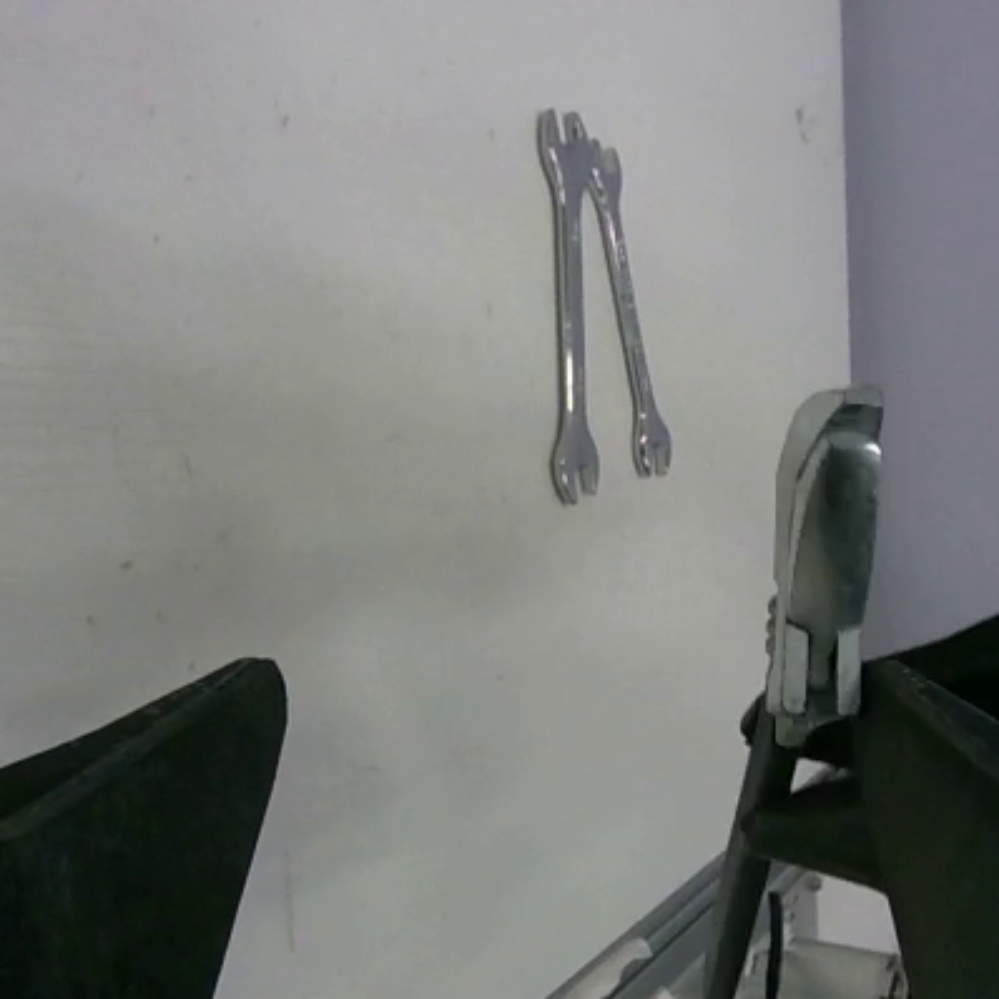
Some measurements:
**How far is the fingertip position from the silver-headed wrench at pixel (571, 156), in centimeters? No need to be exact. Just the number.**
31

